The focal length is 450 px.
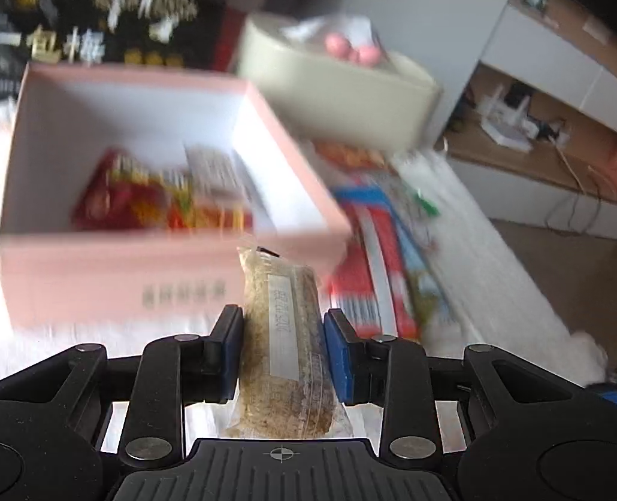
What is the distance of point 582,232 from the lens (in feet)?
6.183

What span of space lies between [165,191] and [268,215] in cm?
8.6

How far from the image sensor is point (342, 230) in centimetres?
25.9

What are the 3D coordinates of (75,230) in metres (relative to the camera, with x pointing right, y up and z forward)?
(-0.145, 0.010, 0.254)

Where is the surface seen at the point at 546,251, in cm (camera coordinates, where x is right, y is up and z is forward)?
(98.9, -2.1, 168.5)

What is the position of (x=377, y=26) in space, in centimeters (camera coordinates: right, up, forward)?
(17.6, 54.4, 99.6)

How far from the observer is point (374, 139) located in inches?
18.99

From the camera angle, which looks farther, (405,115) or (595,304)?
(595,304)

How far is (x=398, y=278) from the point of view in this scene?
30.7 cm

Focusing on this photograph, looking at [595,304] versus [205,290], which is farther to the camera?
[595,304]

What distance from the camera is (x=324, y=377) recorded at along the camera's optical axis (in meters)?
0.113

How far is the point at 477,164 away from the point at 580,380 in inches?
48.01

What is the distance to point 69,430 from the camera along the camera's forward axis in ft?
0.201

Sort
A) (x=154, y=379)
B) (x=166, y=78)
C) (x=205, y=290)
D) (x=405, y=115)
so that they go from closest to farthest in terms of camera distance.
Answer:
(x=154, y=379) < (x=205, y=290) < (x=166, y=78) < (x=405, y=115)

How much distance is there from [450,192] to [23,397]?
0.490 metres

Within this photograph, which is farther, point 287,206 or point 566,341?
point 566,341

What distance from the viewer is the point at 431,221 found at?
0.438m

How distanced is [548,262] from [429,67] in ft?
3.236

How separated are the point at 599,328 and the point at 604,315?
114mm

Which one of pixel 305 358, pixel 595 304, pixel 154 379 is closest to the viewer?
pixel 154 379

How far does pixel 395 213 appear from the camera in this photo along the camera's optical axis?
1.183 ft

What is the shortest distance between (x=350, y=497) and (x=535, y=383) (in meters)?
0.048

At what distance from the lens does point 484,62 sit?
1.136 meters
